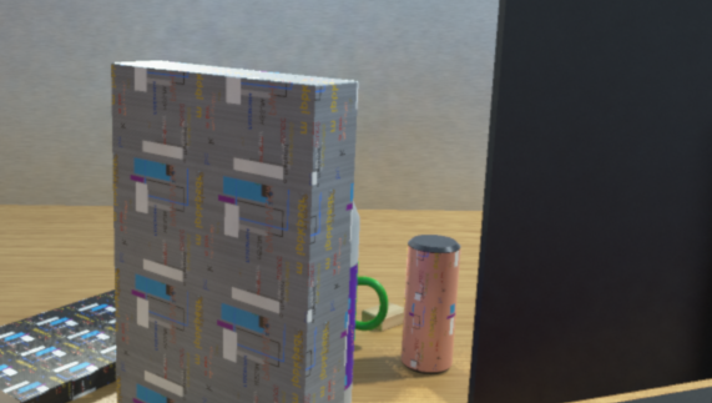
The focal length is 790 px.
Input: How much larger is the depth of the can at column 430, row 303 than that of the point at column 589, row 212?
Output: roughly 21.1 cm
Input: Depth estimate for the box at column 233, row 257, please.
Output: roughly 58.8 cm
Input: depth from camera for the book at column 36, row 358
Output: roughly 74.8 cm
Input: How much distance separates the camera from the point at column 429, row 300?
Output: roughly 78.5 cm
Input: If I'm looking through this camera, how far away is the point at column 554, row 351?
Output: roughly 59.3 cm
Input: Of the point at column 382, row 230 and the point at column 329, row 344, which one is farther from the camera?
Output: the point at column 382, row 230
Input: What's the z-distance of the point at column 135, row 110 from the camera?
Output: roughly 62.2 cm
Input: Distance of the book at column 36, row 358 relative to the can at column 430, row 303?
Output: roughly 38.4 cm
